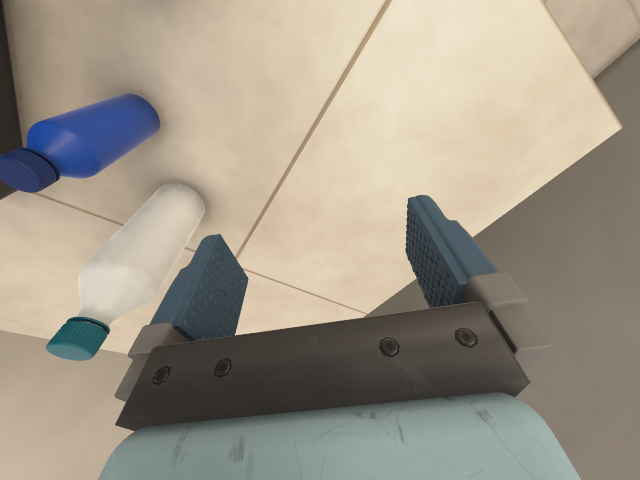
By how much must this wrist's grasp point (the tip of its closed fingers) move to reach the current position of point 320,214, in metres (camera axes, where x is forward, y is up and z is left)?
(0.210, 0.038, -0.002)

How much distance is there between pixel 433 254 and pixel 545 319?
38.09 inches

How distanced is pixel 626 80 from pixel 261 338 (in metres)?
1.43

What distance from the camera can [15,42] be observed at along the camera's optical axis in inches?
8.31

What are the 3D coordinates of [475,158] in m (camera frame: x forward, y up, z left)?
(0.294, 0.100, -0.191)

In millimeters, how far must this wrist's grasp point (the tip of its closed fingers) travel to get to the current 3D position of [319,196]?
200

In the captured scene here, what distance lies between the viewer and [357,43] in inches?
8.61

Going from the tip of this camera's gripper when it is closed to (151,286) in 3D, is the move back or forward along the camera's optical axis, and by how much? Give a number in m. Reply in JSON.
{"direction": "forward", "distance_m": 0.083}

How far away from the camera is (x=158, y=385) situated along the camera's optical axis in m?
0.06

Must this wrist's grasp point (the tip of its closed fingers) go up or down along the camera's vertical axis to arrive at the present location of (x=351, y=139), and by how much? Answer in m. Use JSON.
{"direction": "up", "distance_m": 0.117}

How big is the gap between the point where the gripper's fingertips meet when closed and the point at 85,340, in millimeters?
183

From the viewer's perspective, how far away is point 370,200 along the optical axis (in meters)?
0.33

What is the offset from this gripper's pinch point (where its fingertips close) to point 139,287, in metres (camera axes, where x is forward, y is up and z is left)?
(0.074, -0.039, 0.154)

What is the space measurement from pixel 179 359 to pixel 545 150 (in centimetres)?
40.9

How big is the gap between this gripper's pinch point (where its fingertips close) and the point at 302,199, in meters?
0.20

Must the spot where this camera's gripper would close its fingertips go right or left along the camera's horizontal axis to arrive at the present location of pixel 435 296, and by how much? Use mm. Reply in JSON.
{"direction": "right", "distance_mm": 48}

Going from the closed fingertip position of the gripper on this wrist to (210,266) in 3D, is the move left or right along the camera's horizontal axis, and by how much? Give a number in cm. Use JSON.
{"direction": "left", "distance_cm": 4.9}

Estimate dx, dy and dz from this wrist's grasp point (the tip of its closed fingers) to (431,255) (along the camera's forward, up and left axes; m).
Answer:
(-0.039, -0.004, -0.044)

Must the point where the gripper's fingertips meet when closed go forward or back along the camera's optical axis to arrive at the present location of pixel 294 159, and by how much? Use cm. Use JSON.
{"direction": "forward", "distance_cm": 15.6}

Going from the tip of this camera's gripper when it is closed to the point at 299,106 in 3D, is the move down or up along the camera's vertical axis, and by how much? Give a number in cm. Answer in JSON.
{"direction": "up", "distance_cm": 14.1}
